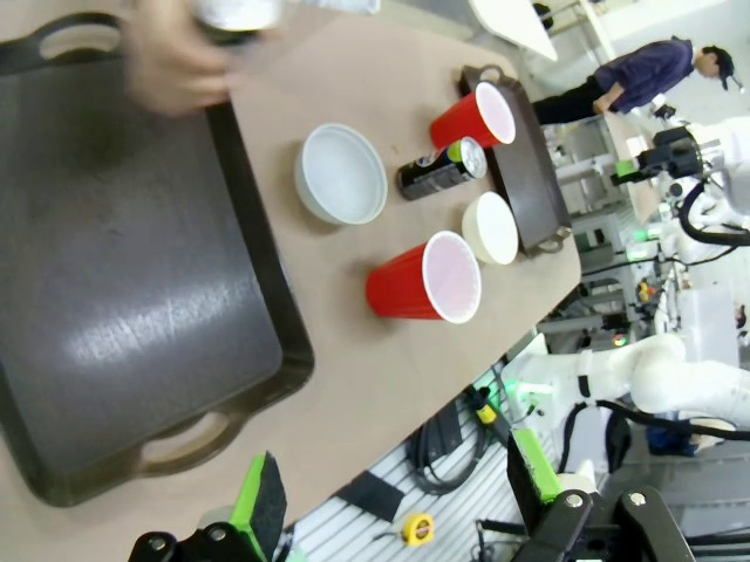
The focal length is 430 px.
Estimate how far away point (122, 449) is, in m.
0.29
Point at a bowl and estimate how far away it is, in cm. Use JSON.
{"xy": [340, 172], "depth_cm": 47.8}
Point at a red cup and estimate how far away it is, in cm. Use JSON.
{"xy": [481, 116], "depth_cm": 55.2}
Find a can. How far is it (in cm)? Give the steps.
Position in the image: (436, 172)
Opposite edges: (434, 154), (449, 188)
Size in pixels = √((449 − 434)² + (188 − 154)²) = 37 px
True size ≈ 4.7 cm
Distance = focal length × true size ÷ size in pixels = 430 × 4.7 ÷ 37 = 54.6 cm
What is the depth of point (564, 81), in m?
2.89
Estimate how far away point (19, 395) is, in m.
0.24
